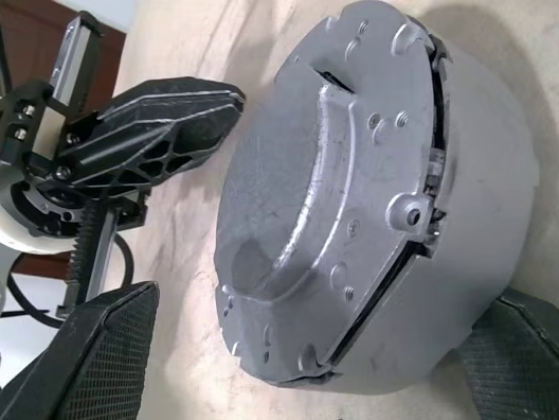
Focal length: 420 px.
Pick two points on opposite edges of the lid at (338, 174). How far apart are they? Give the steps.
Physical size ≈ 8.7 cm
Edge pixels: (239, 355), (420, 27)
Size in pixels = √((420 - 239)² + (355 - 27)²) = 375 px
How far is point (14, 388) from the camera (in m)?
0.061
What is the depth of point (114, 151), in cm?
14.0
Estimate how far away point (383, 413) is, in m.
0.114
